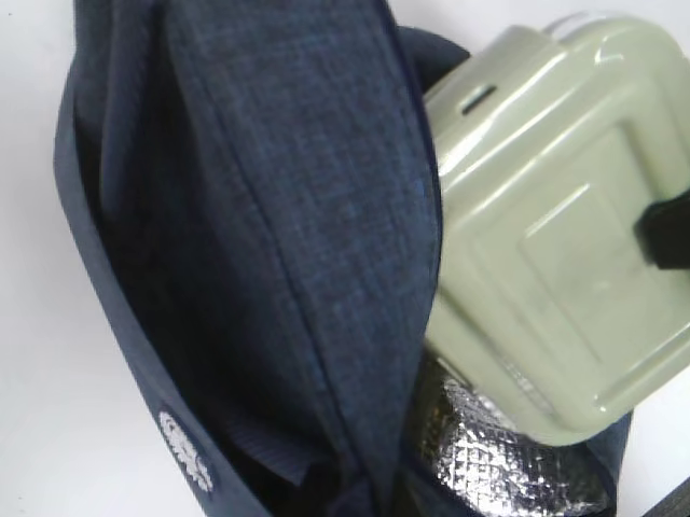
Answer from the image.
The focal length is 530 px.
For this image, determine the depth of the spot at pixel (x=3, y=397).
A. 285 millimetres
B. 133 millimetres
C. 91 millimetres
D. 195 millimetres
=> A
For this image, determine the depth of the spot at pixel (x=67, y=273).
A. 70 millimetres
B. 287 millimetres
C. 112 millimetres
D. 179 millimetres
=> B
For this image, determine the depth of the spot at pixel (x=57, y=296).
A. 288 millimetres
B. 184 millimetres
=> A
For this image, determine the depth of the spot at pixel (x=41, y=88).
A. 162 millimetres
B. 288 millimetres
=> B
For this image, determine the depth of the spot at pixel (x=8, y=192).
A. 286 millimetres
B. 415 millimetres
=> A
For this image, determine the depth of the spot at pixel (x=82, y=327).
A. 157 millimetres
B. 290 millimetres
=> B
